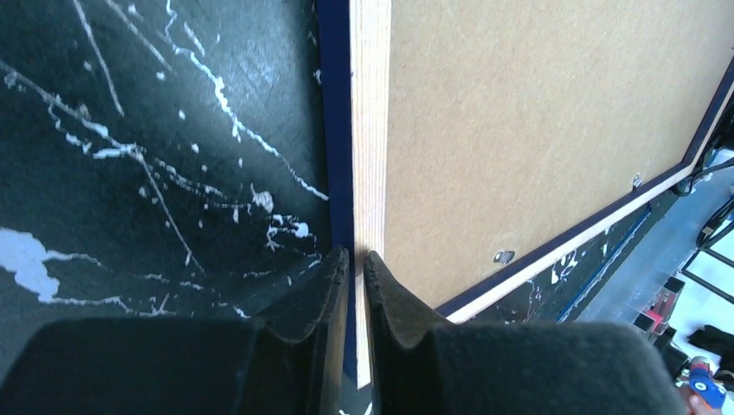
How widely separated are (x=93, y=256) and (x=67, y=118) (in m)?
0.040

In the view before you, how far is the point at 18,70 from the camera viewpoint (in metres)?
0.083

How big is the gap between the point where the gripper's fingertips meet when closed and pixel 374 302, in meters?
0.058

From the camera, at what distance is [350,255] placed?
0.156 meters

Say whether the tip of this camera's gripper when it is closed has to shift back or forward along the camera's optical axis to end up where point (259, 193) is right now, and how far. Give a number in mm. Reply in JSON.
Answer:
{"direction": "back", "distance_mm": 18}

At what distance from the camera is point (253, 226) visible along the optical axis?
0.135 m

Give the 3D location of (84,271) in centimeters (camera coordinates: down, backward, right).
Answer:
(1.8, -10.8, -8.1)

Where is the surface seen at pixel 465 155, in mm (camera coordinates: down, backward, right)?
(-26, -176, 50)

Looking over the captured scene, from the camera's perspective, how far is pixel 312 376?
2.37 inches

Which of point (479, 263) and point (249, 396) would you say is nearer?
point (249, 396)

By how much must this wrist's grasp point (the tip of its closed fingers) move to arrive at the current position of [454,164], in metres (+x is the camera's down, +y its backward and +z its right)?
(-0.039, -0.026, 0.047)

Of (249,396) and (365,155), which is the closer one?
(249,396)

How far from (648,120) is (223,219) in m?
0.338

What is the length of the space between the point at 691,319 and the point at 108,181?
2.514 m

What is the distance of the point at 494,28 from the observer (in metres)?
0.150

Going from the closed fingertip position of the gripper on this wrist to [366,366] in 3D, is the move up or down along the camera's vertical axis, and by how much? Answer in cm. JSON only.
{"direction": "down", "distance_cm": 6.2}

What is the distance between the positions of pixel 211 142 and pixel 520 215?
19.6 centimetres

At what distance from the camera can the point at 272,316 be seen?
80mm

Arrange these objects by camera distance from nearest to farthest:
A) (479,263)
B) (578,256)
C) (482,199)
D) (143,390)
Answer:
(143,390) < (482,199) < (479,263) < (578,256)

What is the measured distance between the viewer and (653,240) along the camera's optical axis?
1.744 ft

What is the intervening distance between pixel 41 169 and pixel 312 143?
0.077 m

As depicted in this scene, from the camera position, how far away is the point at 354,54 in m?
0.116

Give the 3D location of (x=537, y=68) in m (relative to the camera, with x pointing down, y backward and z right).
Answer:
(-0.069, -0.180, 0.086)

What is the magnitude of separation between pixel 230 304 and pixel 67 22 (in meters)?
0.101

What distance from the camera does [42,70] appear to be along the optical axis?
0.085 m

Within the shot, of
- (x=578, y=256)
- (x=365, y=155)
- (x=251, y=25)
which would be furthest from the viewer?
(x=578, y=256)

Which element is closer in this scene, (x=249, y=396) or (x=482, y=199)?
(x=249, y=396)
